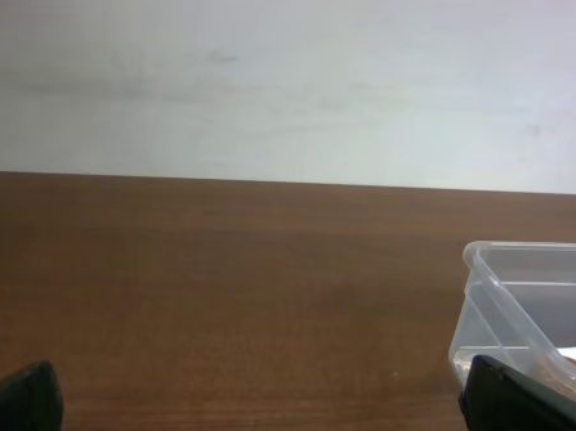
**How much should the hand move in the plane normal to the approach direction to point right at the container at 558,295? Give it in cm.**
right 22.0 centimetres, down 10.7 centimetres

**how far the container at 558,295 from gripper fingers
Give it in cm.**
30.9 centimetres

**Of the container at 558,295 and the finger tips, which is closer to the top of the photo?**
the container at 558,295

